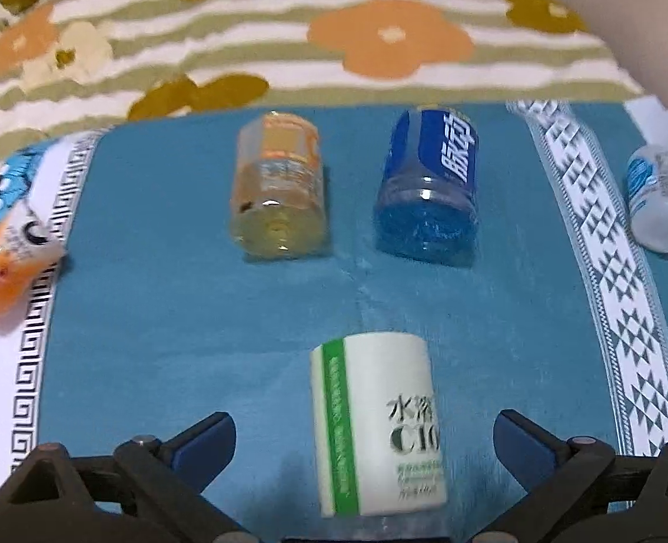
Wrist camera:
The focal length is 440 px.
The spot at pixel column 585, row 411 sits 9.4 in from the camera.
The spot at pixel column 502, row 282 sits 11.1 in from the camera.
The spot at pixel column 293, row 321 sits 10.7 in from the camera.
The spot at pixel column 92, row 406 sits 9.7 in from the camera.
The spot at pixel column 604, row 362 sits 9.9 in from the camera.
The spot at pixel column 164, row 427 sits 9.5 in from the camera.
